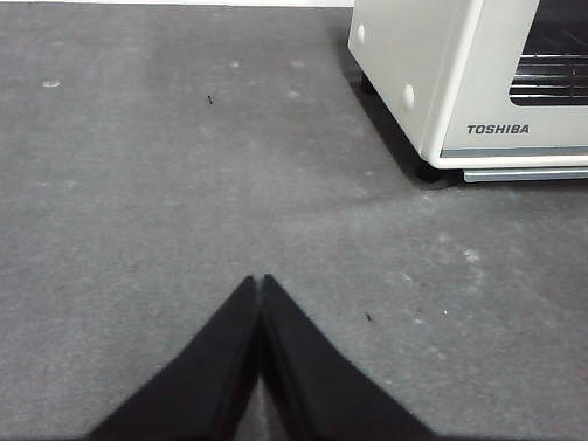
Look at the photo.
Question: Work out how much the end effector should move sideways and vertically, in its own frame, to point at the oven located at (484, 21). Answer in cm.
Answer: Right: 12.2 cm; up: 4.1 cm.

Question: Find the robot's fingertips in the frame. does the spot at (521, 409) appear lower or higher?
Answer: Lower.

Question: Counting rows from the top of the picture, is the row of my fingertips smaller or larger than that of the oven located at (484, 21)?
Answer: Larger.

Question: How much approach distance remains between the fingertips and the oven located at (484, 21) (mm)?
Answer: 195 mm.

